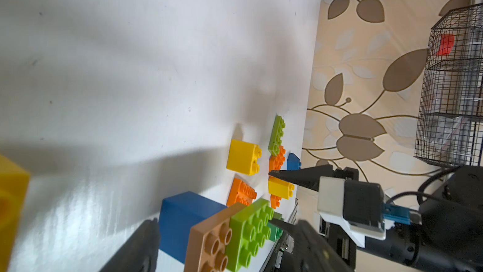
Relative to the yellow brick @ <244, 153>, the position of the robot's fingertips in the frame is lower.
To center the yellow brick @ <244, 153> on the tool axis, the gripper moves 0.8 in right and 2.0 in down.
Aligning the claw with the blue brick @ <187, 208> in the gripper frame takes 1.1 in left and 1.3 in down.
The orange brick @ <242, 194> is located 6.6 in from the end effector's fingertips.
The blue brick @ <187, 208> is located 2.2 in from the end effector's fingertips.
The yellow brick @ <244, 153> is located 5.2 in from the end effector's fingertips.
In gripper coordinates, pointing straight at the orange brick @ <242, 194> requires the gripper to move down.
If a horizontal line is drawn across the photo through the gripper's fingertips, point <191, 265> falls below it.
